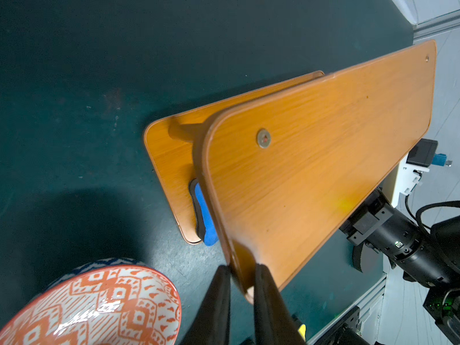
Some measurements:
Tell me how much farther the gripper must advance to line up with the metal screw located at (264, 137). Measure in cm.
2.2 centimeters

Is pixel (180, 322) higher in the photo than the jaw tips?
no

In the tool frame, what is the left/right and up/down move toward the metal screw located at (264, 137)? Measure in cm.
0.9 centimeters right; 6.0 centimeters up

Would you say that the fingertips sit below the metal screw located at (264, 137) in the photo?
yes

